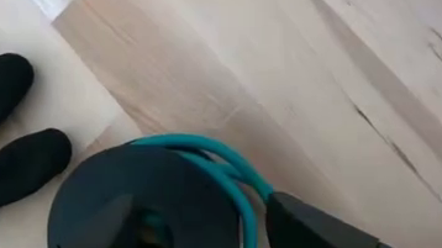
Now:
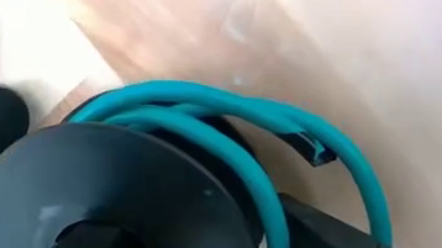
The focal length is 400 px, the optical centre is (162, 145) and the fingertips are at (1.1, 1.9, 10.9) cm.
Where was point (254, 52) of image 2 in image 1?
[222, 108]
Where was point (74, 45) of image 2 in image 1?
[106, 102]
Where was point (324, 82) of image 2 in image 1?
[265, 126]
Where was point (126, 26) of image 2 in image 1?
[141, 91]
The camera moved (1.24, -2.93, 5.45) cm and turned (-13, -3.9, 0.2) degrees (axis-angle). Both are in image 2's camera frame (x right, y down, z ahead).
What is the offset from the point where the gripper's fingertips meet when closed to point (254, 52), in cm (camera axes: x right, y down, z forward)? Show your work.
Same point in image 1: (222, 108)
Lens distortion: small
With the camera's turn undone = (222, 108) rotated by (13, 3.9, -0.2) degrees = (254, 11)
Disparity in y = 11 − 52 = -41 px
Pixels from centre = 11 − 145 = -134 px
Depth = (focal length × move down − pixels from centre × move ahead) / disparity = (400 × (-2.93) − (-134) × 5.45) / (-41) = (-1172 − (-730.3)) / (-41) = -441.7 / (-41) = 10.8 cm
Right of the camera = (x − centre x) × depth / focal length = (254 − 162) × 10.8 / 400 = 2.5 cm
Down from the camera = (y − centre y) × depth / focal length = (52 − 145) × 10.8 / 400 = -2.5 cm
From the fingertips = (right, down, depth) − fingertips = (2.5, -2.5, 10.8) − (1.1, 1.9, 10.9) = (1.4, -4.4, -0.1) cm
Between the fingers? no
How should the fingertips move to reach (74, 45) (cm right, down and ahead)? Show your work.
Same point in image 1: (106, 102)
Lens distortion: small
With the camera's turn undone = (106, 102) rotated by (13, 3.9, -0.2) degrees = (131, 7)
Disparity in x = 131 − 74 = 57 px
Pixels from centre = 131 − 162 = -31 px
Depth = (focal length × move right − pixels from centre × move ahead) / disparity = (400 × 1.24 − (-31) × 5.45) / 57 = (496 − (-168.95)) / 57 = 664.95 / 57 = 11.7 cm
Right of the camera = (x − centre x) × depth / focal length = (74 − 162) × 11.7 / 400 = -2.6 cm
Down from the camera = (y − centre y) × depth / focal length = (45 − 145) × 11.7 / 400 = -2.9 cm
From the fingertips = (right, down, depth) − fingertips = (-2.6, -2.9, 11.7) − (1.1, 1.9, 10.9) = (-3.7, -4.8, 0.8) cm
Between the fingers? no
